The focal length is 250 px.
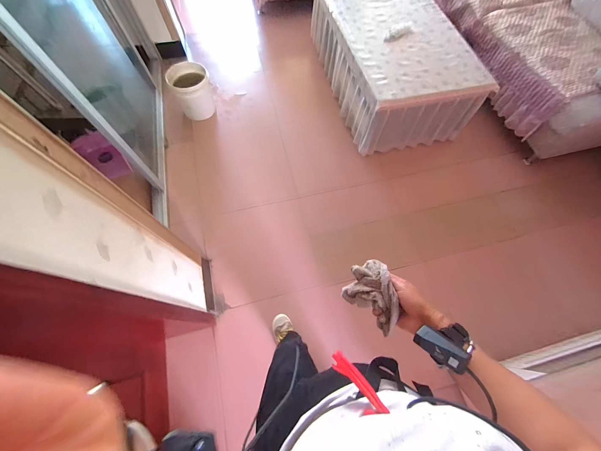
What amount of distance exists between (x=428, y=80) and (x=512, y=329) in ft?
5.20

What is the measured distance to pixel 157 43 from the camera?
192.3 centimetres

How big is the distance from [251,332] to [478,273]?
143.0 cm

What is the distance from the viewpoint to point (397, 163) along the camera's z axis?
1871 mm

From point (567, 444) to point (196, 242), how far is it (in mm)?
1476

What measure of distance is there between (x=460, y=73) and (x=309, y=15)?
1476 mm

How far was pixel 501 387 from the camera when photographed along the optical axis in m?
0.35

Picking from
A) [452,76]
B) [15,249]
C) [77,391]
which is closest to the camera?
[77,391]

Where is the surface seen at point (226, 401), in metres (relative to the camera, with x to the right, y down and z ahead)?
(-0.349, 0.827, 1.188)

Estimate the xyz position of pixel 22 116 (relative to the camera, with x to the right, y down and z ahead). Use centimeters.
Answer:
(-49.6, -19.4, 45.0)

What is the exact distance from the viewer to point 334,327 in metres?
1.25

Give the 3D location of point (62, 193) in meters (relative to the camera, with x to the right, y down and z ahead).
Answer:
(-0.482, -0.066, 0.513)

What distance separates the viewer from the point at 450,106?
148.6 centimetres

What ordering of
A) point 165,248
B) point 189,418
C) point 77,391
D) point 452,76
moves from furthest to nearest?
point 452,76 → point 189,418 → point 165,248 → point 77,391

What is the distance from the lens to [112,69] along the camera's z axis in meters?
1.93

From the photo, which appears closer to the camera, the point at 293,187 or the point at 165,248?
the point at 165,248

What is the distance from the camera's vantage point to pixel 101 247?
1.961ft

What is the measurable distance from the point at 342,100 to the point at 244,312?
156.8cm

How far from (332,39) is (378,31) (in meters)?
0.32

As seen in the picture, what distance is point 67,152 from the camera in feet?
1.77

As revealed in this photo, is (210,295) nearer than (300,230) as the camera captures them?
Yes

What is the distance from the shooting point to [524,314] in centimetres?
155.8

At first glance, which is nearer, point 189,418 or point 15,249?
point 15,249
